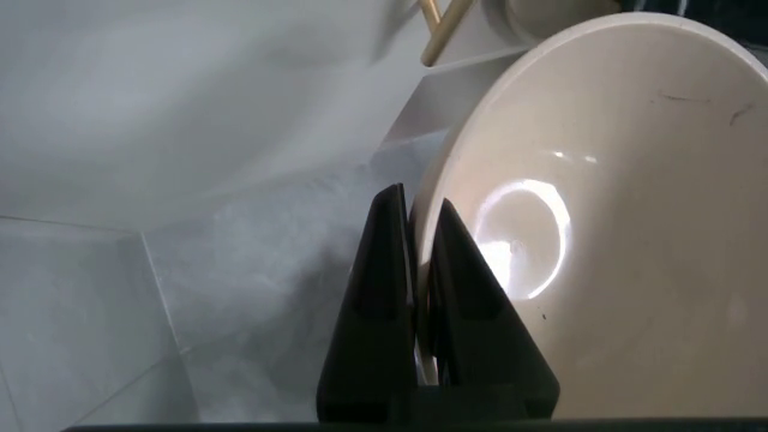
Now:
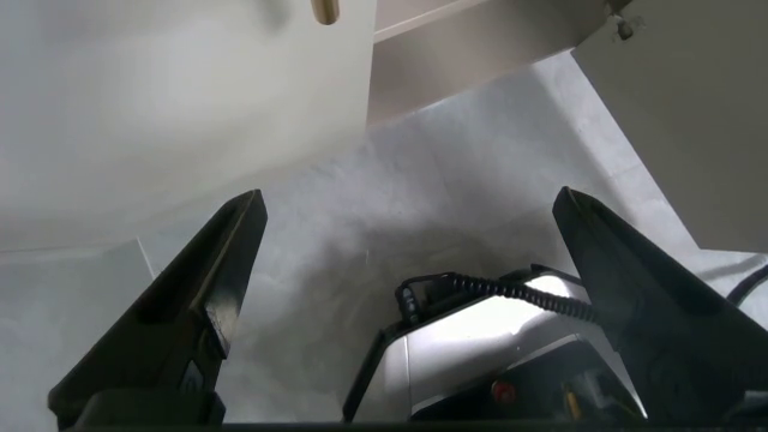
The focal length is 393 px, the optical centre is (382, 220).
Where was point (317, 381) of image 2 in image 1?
[304, 379]
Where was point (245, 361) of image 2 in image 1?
[236, 358]
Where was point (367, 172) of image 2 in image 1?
[363, 189]
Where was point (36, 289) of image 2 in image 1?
[66, 268]
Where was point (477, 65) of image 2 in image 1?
[467, 105]
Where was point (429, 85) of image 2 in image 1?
[427, 118]
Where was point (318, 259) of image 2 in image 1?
[314, 265]
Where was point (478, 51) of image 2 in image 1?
[468, 94]
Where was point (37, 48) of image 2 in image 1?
[263, 66]
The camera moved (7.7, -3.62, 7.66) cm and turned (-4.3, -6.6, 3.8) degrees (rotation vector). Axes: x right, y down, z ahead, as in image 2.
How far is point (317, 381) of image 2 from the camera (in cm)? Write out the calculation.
In image 1: (304, 379)
Lens distortion: small
With the camera's turn undone = (304, 379) rotated by (4.3, 6.6, -3.8) degrees = (361, 347)
Shift in x = 361 - 317 = 44 px
Pixels from centre = 361 - 382 = -21 px
Depth = (focal length × move right - pixels from centre × move ahead) / shift = (393 × 7.7 - (-21) × 7.66) / 44 = (3026.1 - (-160.86)) / 44 = 3186.96 / 44 = 72.4 cm
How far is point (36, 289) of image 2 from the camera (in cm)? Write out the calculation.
In image 1: (66, 268)
Lens distortion: small
With the camera's turn undone = (66, 268) rotated by (4.3, 6.6, -3.8) degrees = (139, 253)
Shift in x = 139 - 36 = 103 px
Pixels from centre = 139 - 382 = -243 px
Depth = (focal length × move right - pixels from centre × move ahead) / shift = (393 × 7.7 - (-243) × 7.66) / 103 = (3026.1 - (-1861.38)) / 103 = 4887.48 / 103 = 47.5 cm
